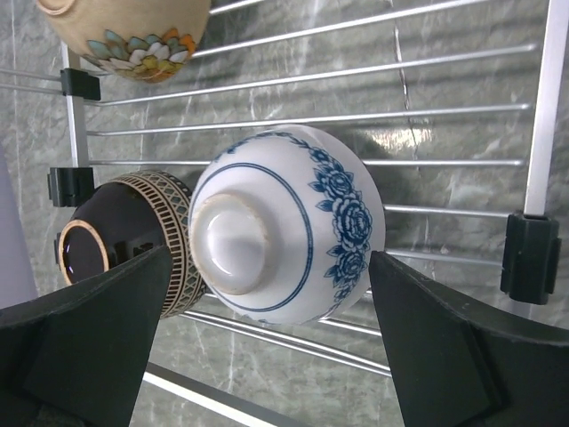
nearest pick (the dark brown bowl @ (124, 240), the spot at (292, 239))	spot at (292, 239)
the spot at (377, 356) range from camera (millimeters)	245
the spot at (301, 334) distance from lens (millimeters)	273
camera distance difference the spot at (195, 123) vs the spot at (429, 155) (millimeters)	83
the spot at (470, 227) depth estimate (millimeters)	204
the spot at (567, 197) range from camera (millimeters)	180
